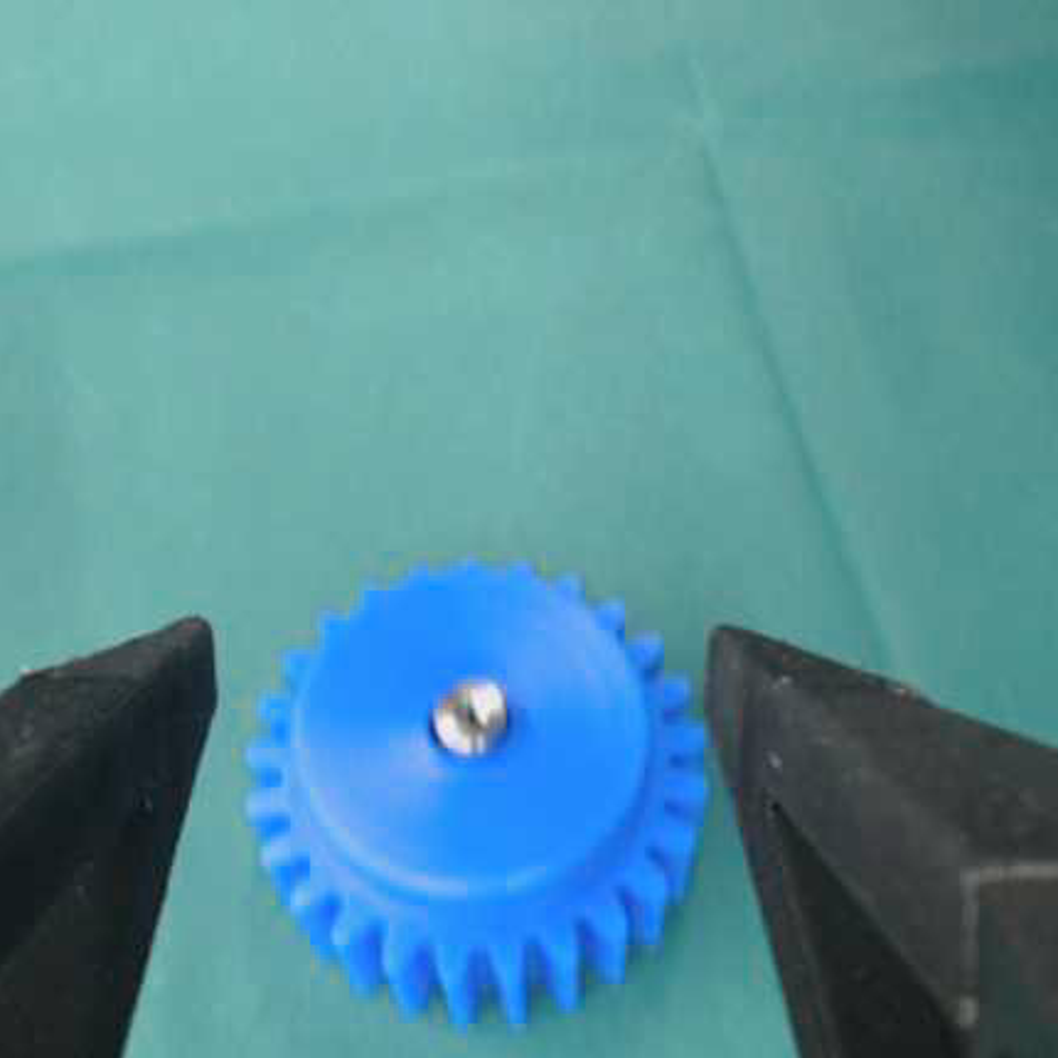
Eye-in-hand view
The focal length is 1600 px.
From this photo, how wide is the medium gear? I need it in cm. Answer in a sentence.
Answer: From the image, the width of the medium gear is estimated at 7.7 cm.
